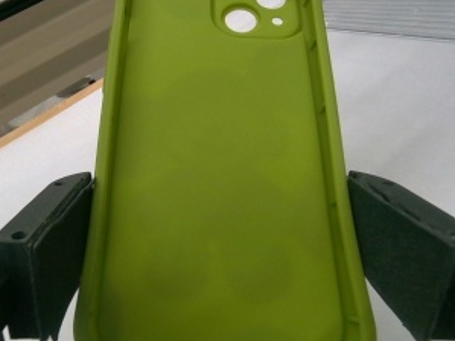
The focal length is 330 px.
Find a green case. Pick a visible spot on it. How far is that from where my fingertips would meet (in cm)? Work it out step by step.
Where the fingertips would meet: at (211, 194), depth: about 11.4 cm
Green case: at (224, 274), depth: about 8.5 cm
Ahead = object depth - fingertip depth = 8.5 - 11.4 = -2.9 cm
Right of the fingertips: about 0.1 cm
Down from the fingertips: about 1.9 cm
Total distance = sqrt(ahead^2 + right^2 + down^2) = sqrt((-2.9)^2 + 0.1^2 + 1.9^2) = 3.5 cm
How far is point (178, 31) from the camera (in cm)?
11.5
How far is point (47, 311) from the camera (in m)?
0.065
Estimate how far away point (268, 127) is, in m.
0.098
